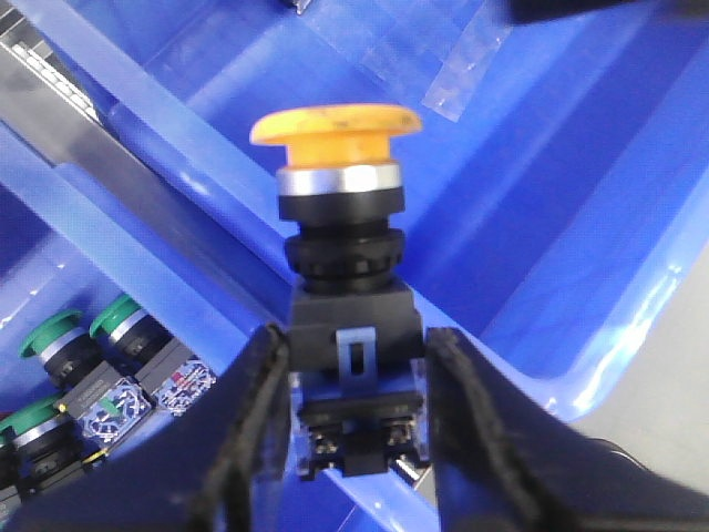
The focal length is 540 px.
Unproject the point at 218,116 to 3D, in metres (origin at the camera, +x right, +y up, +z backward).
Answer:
(-0.095, 0.086, -0.379)

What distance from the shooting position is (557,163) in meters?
0.39

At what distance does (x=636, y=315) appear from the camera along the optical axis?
0.660ft

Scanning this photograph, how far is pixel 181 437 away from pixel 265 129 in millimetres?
70

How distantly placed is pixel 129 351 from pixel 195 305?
146mm

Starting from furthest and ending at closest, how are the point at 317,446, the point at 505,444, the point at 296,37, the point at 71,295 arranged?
the point at 296,37 > the point at 71,295 > the point at 317,446 > the point at 505,444

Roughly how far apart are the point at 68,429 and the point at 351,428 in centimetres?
24.5

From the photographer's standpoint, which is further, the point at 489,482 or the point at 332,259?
the point at 332,259

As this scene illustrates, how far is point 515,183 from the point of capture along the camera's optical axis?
0.39 metres

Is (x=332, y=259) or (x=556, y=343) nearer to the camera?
(x=332, y=259)

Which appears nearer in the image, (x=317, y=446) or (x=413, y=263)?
(x=317, y=446)

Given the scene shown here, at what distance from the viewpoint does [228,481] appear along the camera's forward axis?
0.07 m

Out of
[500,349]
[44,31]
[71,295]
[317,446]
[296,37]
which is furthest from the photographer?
[296,37]

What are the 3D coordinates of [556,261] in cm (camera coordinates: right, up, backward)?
(12.6, -1.2, -34.1)

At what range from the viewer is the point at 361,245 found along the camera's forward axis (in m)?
0.12

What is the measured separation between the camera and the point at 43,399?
0.30 metres

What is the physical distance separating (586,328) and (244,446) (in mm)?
169

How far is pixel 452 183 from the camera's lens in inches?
15.11

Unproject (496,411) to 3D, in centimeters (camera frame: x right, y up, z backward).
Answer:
(2.2, -2.6, -8.3)

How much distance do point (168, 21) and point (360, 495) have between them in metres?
0.33

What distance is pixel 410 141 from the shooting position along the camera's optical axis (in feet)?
1.28

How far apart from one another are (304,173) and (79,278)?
0.28 meters

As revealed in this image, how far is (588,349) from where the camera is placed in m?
0.20
